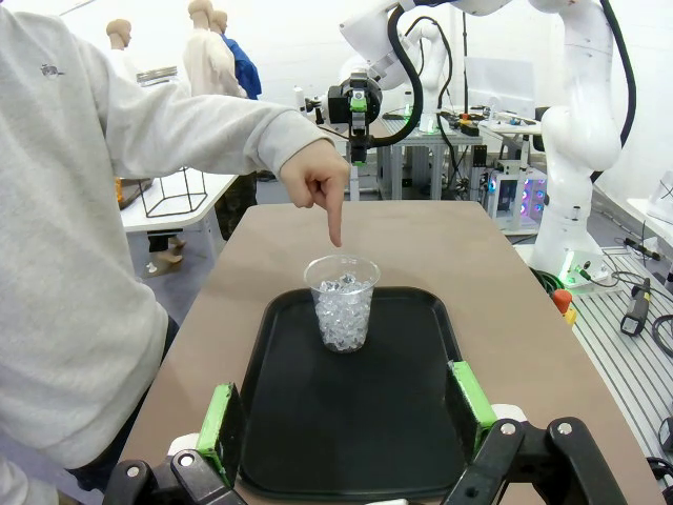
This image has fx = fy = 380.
Width-wise, the cup at (341,305) comes in at 7.2 centimeters.
